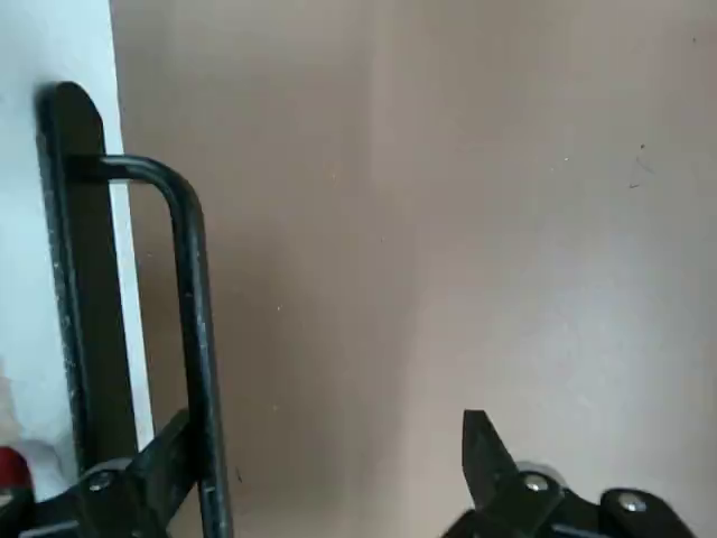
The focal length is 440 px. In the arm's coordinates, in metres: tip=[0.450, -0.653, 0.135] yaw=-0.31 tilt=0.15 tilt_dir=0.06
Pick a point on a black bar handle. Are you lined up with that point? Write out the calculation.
Black bar handle: at (83, 167)
Where the gripper would land: (322, 339)
Offset right in the picture ≈ -0.072 m
Offset up in the picture ≈ 0.084 m
Picture right, in the arm's axes = (cos(yaw), sin(yaw)) = (cos(-0.31), sin(-0.31)) = (0.952, -0.305)
Picture up, in the arm's axes = (-sin(yaw), cos(yaw)) = (0.305, 0.952)
Move = offset right × picture right + offset up × picture up = -0.072 × (0.952, -0.305) + 0.084 × (0.305, 0.952) = (-0.043, 0.102) m
New position = tip + move = (0.450, -0.653) + (-0.043, 0.102) = (0.407, -0.551) m
Length of the move = √((-0.043)² + 0.102²) = 0.111 m
Lined up (within 0.02 m)? 0.111 ≥ 0.02, so no
